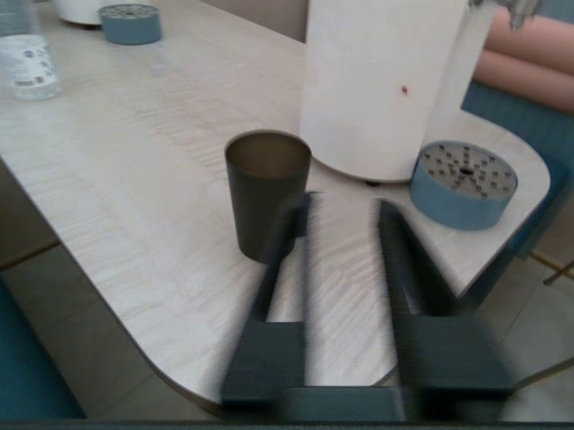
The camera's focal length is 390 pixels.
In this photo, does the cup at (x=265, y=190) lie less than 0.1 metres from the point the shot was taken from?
no

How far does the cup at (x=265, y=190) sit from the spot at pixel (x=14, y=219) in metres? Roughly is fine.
roughly 1.21 metres

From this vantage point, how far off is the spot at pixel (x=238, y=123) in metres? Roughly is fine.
roughly 0.66 metres

